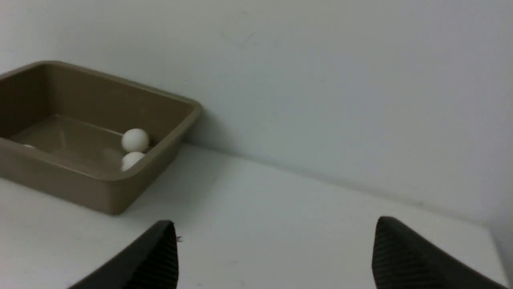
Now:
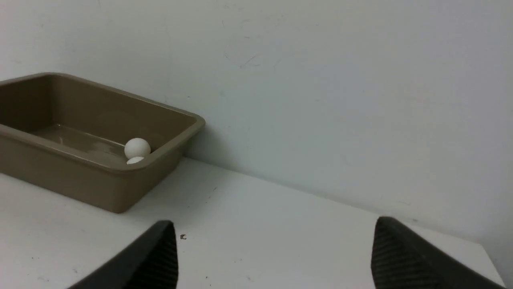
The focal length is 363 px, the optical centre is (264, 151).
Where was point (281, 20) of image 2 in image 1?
out of view
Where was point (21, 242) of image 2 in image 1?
[21, 253]
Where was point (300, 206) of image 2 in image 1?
[304, 194]
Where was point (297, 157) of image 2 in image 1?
[300, 142]
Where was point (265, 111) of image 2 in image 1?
[264, 97]
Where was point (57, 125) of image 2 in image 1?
[56, 115]
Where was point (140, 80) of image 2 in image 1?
[133, 67]
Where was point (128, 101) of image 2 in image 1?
[122, 90]
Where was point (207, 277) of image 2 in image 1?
[203, 283]
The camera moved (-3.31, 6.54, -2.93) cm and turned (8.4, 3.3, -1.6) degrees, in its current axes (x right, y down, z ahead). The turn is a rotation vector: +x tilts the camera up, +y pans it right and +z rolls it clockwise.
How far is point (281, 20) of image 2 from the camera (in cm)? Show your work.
Same point in image 1: out of view, so can't triangulate
Estimated depth ≈ 54.3 cm
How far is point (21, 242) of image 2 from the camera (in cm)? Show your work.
Same point in image 1: (21, 253)
Lens distortion: small
Without the rotation = (21, 253) rotated by (-8.4, -3.3, 1.6) degrees = (-29, 311)
Shift in y = 311 - 242 = 69 px
Pixels from centre = 311 - 151 = 160 px
Depth = (focal length * move down - pixels from centre * move ahead) / shift = (363 * 6.54 - 160 * (-2.93)) / 69 = (2374.02 - (-468.8)) / 69 = 2842.82 / 69 = 41.2 cm
